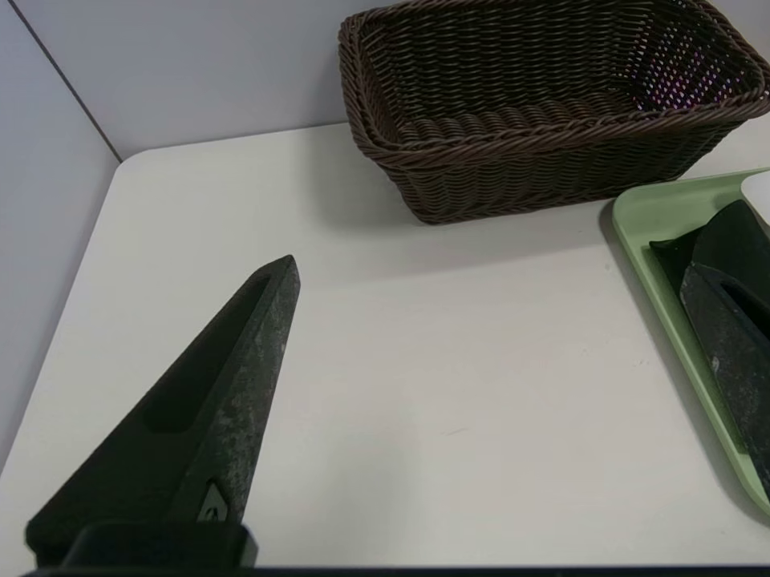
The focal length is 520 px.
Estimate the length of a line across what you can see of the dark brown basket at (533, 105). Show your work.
Physical size ~ 29.4 cm
Edges: (349, 122), (767, 64)
Apparent size = sqrt((767 - 349)**2 + (122 - 64)**2) = 422 px
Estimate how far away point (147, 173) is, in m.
0.48
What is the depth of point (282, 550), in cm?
27.6
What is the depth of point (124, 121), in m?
0.48
